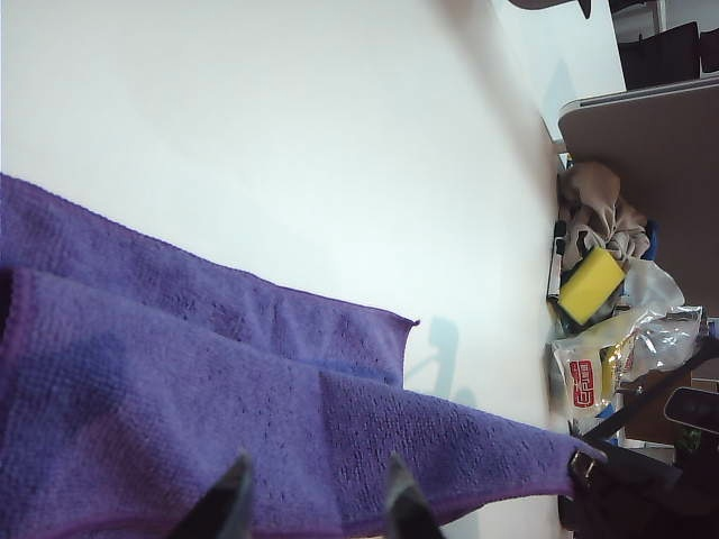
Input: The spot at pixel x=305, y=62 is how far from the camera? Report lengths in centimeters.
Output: Roughly 29 centimeters from the viewpoint.
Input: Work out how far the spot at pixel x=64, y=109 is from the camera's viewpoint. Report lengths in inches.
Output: Approximately 7 inches.
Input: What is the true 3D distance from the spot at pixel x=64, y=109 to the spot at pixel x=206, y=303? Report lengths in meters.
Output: Close to 0.09 meters.
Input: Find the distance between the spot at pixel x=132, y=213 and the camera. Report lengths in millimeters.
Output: That's 198 millimeters.
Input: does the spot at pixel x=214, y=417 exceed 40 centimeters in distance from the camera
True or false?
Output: False
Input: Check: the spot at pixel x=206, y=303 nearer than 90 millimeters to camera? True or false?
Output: False
